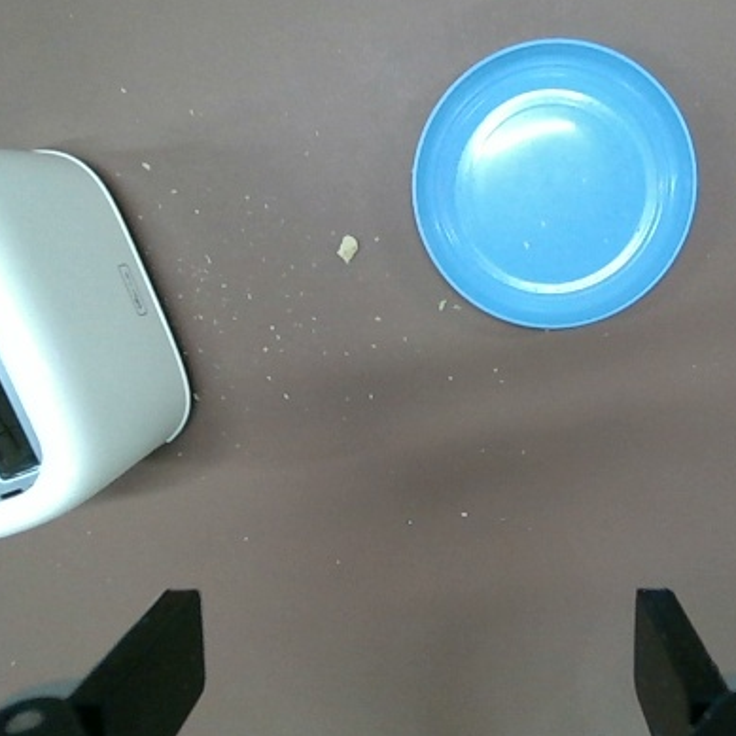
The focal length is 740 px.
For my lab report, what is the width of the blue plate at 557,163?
roughly 0.198 m
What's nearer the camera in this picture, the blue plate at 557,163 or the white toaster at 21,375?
the white toaster
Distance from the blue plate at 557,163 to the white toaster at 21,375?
roughly 0.359 m
